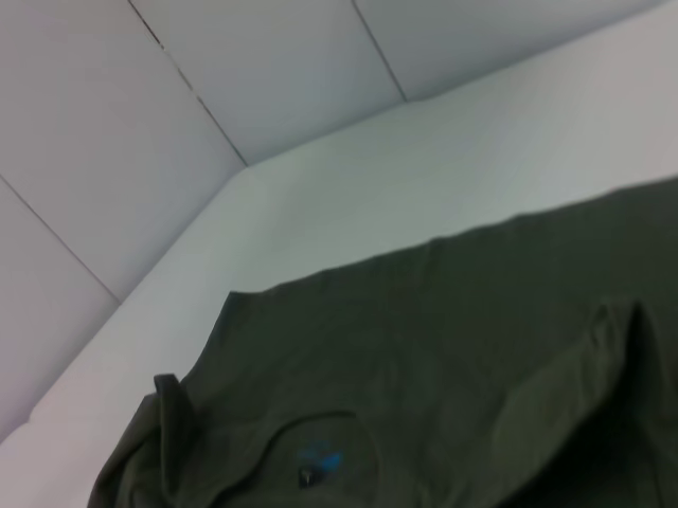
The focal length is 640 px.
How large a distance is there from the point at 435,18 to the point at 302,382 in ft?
1.863

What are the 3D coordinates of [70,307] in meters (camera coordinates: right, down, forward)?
(-0.405, 0.075, 0.954)

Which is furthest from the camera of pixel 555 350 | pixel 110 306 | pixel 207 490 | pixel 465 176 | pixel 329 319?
pixel 110 306

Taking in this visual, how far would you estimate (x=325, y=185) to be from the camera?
902mm

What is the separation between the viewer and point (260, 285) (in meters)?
0.761

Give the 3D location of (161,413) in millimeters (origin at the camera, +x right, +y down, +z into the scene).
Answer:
(-154, 132, 542)

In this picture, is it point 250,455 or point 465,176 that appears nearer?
point 250,455

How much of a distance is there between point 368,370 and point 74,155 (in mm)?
687

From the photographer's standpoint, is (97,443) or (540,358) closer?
(540,358)

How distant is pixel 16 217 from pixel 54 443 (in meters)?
0.342

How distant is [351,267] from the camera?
66.8 cm

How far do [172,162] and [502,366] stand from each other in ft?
2.733

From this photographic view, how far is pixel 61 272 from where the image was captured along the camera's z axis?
0.951 meters

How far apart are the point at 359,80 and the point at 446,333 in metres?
0.605

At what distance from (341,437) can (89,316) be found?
636 millimetres

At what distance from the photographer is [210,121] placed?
118.5cm

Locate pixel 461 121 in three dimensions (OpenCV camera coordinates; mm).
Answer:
(147, -171, 814)

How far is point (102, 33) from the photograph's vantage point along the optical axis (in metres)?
1.048

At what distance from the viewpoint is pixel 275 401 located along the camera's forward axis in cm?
55.2

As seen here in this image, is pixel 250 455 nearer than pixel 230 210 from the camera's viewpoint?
Yes

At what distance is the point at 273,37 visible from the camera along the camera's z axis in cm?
101.3

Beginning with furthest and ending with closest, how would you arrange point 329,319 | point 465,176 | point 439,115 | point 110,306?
point 110,306 → point 439,115 → point 465,176 → point 329,319

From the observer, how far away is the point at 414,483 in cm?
39.5
